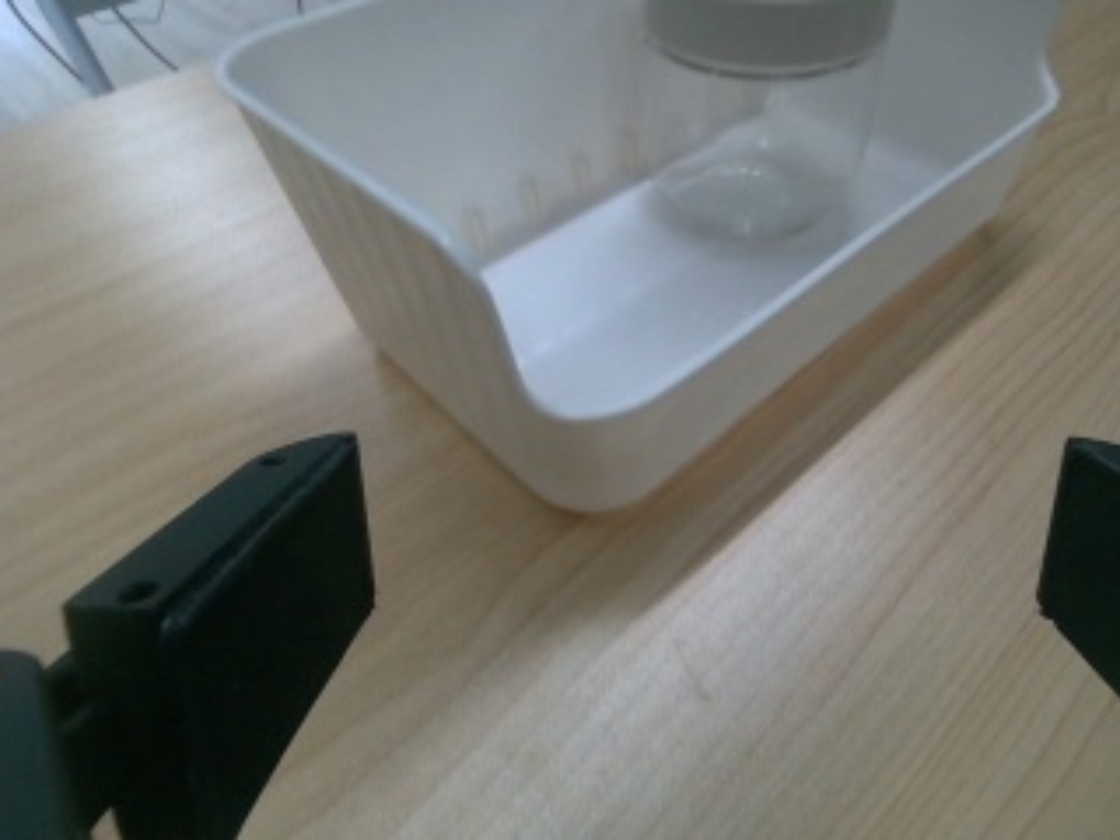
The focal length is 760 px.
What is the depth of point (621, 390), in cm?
23.6
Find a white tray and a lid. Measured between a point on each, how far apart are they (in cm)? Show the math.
White tray: at (596, 330), depth ≈ 25.3 cm
Lid: at (729, 36), depth ≈ 21.6 cm
Difference across the image ≈ 8.9 cm
Depth difference = 25.3 - 21.6 = 3.7 cm
Distance = sqrt(difference across the image^2 + depth difference^2) = sqrt(8.9^2 + 3.7^2) = 9.6 cm
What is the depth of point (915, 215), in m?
0.211
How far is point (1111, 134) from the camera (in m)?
0.332
